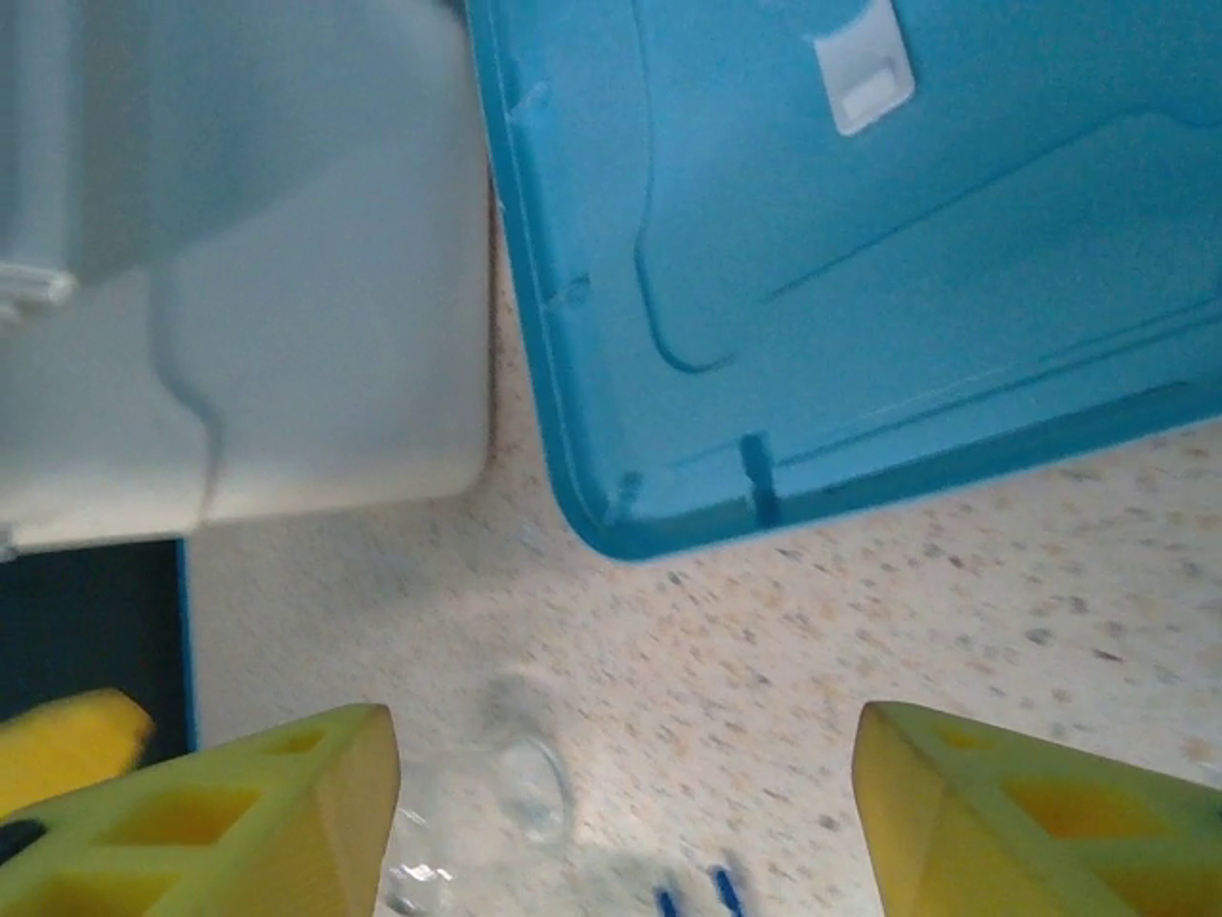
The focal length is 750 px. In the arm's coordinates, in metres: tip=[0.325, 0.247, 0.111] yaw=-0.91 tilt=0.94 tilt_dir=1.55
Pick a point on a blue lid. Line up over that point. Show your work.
Blue lid: at (825, 287)
Where the gripper would land: (958, 649)
Gap right in the image ~ -0.023 m
Gap up in the image ~ 0.083 m
Image right, in the arm's axes = (cos(yaw), sin(yaw)) = (cos(-0.91), sin(-0.91)) = (0.614, -0.790)
Image up, in the arm's axes = (-sin(yaw), cos(yaw)) = (0.790, 0.614)
Move = gap right * image right + gap up * image up = -0.023 * (0.614, -0.790) + 0.083 * (0.790, 0.614) = (0.051, 0.069) m
New position = tip + move = (0.325, 0.247) + (0.051, 0.069) = (0.376, 0.316) m
Distance to move = sqrt(0.051**2 + 0.069**2) = 0.086 m
Lined up already (within 0.02 m)? 0.086 >= 0.02, so no
